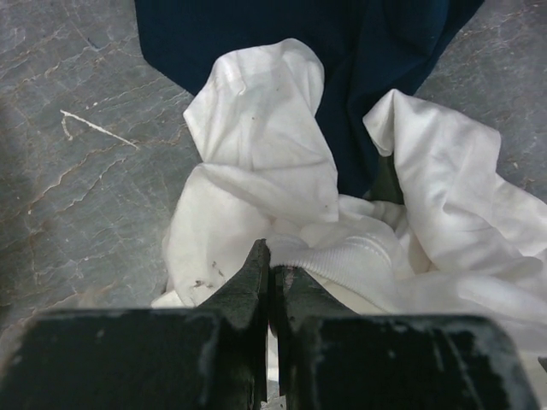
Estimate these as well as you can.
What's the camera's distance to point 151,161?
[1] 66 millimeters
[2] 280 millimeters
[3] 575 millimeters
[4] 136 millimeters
[2]
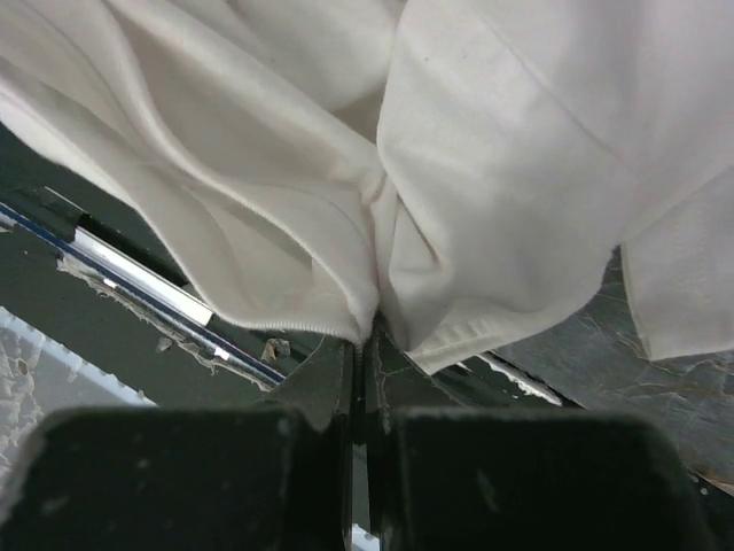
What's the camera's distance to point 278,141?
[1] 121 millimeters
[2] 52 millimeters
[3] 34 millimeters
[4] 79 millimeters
[1]
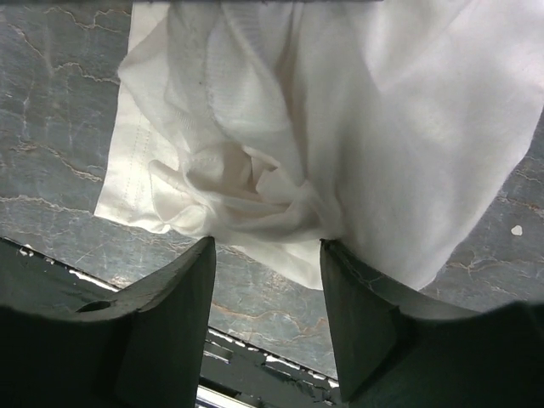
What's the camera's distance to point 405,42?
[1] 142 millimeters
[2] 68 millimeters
[1]
